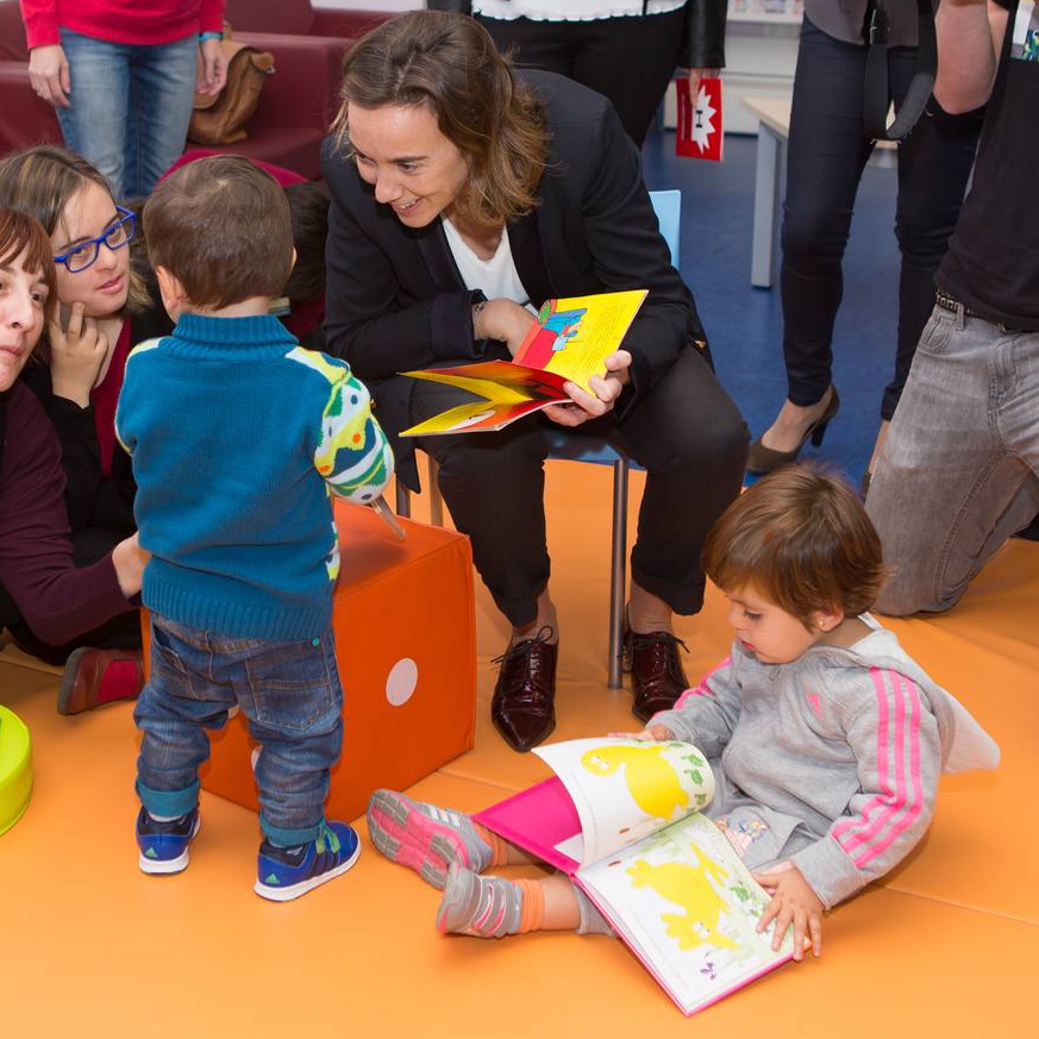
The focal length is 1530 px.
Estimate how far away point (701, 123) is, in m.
2.818
